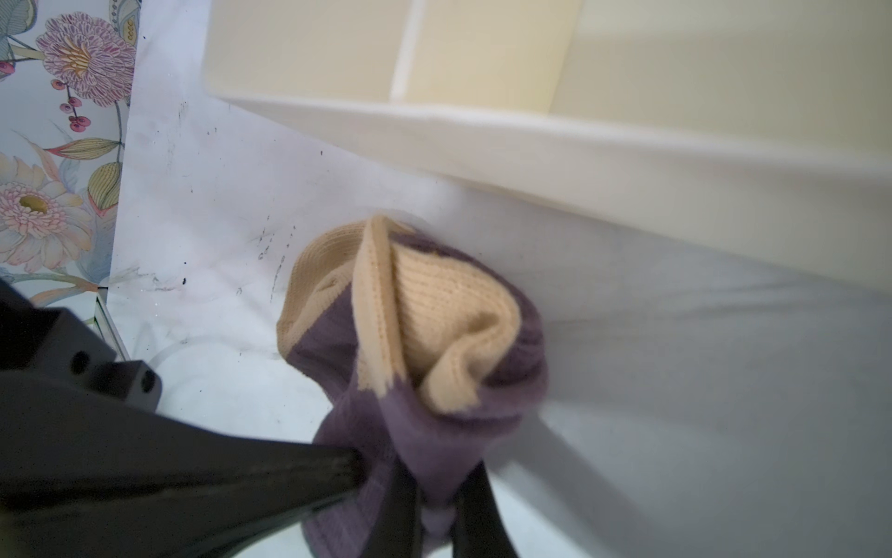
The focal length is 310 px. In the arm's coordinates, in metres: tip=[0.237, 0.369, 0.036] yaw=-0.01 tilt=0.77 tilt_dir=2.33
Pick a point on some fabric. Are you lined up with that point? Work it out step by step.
Fabric: at (410, 332)
Where the gripper would land if lowered straight down: (432, 444)
Error right in the picture ≈ 0.013 m (measured in the arm's xy plane; from this camera angle, the point appears left of the landing spot)
Error up in the picture ≈ 0.036 m
Picture right, in the arm's axes = (cos(yaw), sin(yaw)) = (cos(-0.01), sin(-0.01)) = (1.000, -0.010)
Picture up, in the arm's axes = (-sin(yaw), cos(yaw)) = (0.010, 1.000)
Move = error right * picture right + error up * picture up = 0.013 * (1.000, -0.010) + 0.036 * (0.010, 1.000) = (0.013, 0.036) m
New position = tip + move = (0.237, 0.369) + (0.013, 0.036) = (0.250, 0.405) m
Length of the move = sqrt(0.013^2 + 0.036^2) = 0.038 m
Lined up (within 0.02 m)? 0.038 >= 0.02, so no
